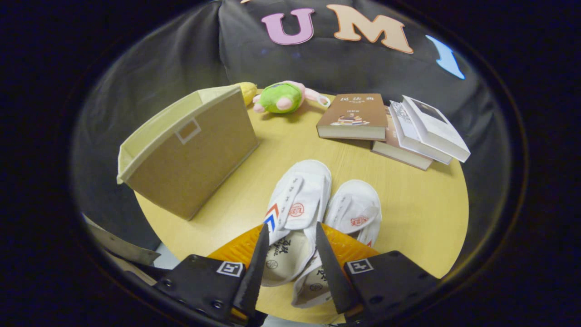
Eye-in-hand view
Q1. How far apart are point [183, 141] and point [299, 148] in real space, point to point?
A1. 24.4 cm.

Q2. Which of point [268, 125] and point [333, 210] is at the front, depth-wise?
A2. Point [333, 210].

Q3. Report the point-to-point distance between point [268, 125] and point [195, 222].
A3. 35.2 cm.

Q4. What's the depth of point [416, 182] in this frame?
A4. 24.5 cm.

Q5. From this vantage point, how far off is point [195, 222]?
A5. 23.2 cm.

